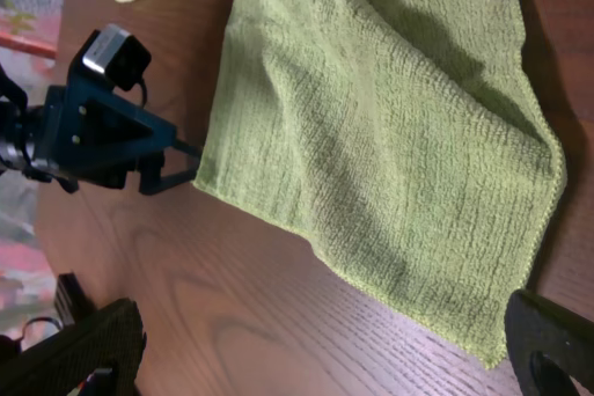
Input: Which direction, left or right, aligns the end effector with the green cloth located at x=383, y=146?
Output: The answer is right.
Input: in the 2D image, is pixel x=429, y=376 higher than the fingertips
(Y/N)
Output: N.
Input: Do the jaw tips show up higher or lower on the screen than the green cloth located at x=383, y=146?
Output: In the photo, the jaw tips appear lower than the green cloth located at x=383, y=146.
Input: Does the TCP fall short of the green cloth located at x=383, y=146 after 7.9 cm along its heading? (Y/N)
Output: Y.
